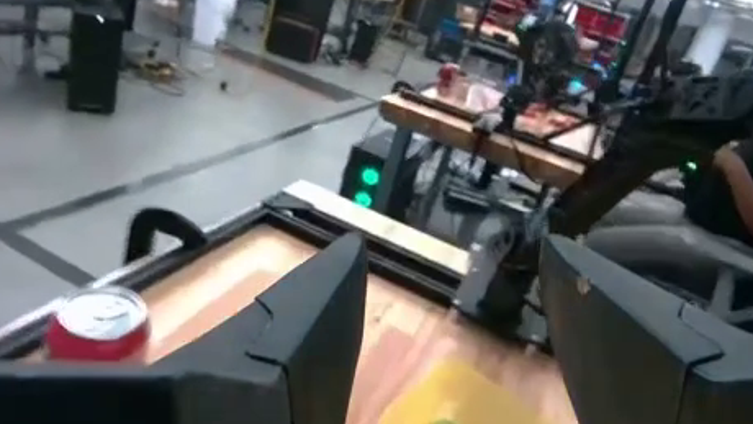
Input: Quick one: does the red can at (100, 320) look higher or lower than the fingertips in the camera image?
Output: lower
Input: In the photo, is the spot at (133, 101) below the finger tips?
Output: no
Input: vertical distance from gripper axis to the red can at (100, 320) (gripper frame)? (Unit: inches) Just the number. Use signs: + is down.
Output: 6.5
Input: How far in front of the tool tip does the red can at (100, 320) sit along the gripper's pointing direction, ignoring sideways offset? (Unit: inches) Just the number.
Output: 8.2
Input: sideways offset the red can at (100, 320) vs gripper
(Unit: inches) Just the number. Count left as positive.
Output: 8.9
